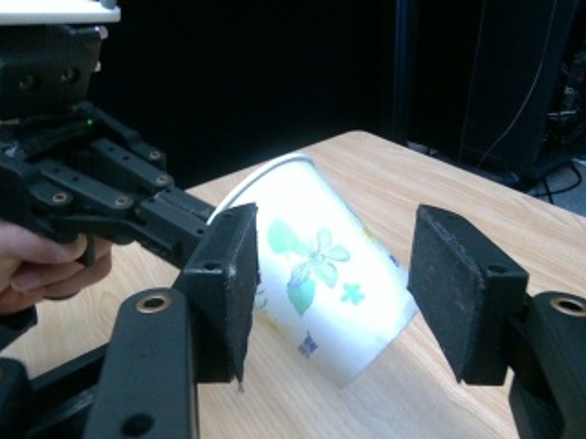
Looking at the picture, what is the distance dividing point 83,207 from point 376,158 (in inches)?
20.24

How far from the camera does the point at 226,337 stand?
69 millimetres

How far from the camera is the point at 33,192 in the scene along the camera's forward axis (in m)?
0.151

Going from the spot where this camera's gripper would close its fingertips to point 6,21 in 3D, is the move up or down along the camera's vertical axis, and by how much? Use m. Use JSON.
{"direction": "up", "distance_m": 0.077}

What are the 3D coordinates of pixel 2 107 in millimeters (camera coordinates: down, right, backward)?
(-44, -113, -155)

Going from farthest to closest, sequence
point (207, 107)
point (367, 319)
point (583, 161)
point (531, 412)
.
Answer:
1. point (583, 161)
2. point (207, 107)
3. point (367, 319)
4. point (531, 412)

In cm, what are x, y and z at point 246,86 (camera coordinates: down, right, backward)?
(-38.6, -13.5, -115.4)

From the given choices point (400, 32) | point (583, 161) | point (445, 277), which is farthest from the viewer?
point (583, 161)

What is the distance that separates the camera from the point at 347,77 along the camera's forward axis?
4.621ft

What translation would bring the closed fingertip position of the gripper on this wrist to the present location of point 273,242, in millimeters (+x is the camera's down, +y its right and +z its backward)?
(0, -17, -38)

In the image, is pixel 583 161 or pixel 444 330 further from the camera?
pixel 583 161

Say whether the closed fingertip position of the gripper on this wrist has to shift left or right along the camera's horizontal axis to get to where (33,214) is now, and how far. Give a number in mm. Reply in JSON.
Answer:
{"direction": "left", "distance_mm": 112}

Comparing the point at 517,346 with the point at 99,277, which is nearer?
the point at 517,346

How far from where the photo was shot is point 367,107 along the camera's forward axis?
1.542 meters

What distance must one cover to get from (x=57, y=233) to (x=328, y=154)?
1.717 ft

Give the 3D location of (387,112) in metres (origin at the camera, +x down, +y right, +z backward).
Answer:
(-0.427, 0.377, -1.581)

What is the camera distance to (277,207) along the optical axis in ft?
0.501

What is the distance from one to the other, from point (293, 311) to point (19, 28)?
0.154 metres

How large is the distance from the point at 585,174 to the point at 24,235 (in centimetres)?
203.4

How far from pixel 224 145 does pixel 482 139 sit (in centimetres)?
101.0

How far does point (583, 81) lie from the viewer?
1622 mm

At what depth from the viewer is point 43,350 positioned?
1.154 ft

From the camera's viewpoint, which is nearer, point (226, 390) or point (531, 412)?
point (531, 412)

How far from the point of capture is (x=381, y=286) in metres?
0.144

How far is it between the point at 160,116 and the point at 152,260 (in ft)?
2.214

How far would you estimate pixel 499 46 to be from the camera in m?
1.343

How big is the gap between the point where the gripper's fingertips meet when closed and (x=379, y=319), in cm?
4.5
